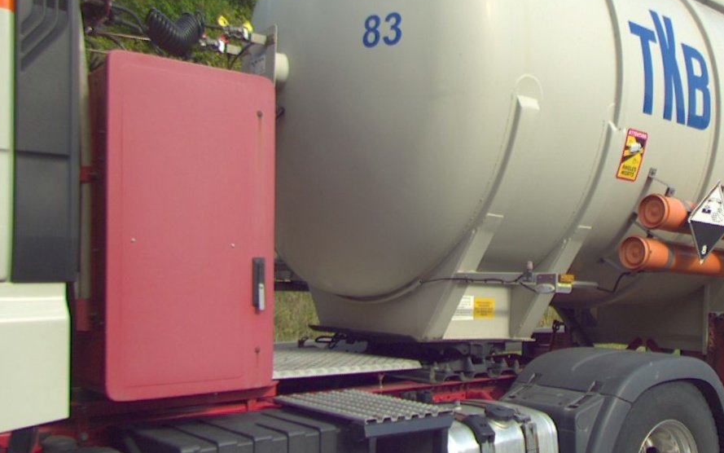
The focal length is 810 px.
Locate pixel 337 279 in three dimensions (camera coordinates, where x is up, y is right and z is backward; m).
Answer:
(-0.27, -0.12, -4.28)

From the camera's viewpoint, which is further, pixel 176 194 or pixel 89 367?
pixel 89 367

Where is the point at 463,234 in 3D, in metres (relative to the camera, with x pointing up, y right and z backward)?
(-0.04, 0.48, -3.73)

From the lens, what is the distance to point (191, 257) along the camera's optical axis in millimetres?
2720

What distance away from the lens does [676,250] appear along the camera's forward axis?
13.3ft

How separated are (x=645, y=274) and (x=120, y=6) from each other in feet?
11.6

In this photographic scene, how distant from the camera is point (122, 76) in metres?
2.82

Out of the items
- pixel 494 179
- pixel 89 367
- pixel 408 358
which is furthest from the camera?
pixel 408 358

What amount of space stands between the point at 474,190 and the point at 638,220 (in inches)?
48.6

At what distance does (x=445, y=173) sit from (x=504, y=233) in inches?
18.9

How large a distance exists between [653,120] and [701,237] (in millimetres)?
642

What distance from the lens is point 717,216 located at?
4026mm

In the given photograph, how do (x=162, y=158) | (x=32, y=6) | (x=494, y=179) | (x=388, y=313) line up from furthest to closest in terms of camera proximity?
(x=388, y=313)
(x=494, y=179)
(x=162, y=158)
(x=32, y=6)

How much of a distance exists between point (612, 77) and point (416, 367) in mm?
1679

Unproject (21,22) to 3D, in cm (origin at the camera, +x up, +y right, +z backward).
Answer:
(49, -85, -216)

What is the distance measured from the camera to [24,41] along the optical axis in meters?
2.17

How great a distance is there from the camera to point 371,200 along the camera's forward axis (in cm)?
378

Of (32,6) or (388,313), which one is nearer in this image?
(32,6)

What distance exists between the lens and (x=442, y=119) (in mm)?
3520

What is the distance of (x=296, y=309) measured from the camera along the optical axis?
296cm

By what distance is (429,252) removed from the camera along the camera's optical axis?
3.79 m

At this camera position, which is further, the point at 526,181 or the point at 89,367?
the point at 526,181

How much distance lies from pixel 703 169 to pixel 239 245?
282cm
